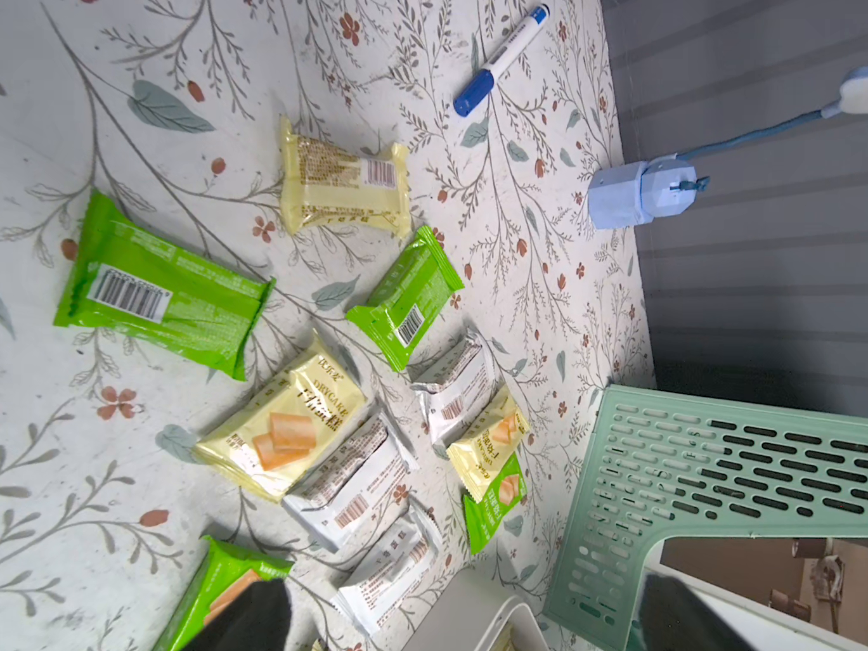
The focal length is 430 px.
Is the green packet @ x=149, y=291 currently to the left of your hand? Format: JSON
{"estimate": true}
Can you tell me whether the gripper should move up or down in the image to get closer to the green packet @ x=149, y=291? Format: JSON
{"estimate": "up"}
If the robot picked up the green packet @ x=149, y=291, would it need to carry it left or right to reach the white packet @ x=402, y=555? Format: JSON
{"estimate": "right"}
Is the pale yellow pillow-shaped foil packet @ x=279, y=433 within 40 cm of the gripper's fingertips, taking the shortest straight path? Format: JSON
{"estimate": true}
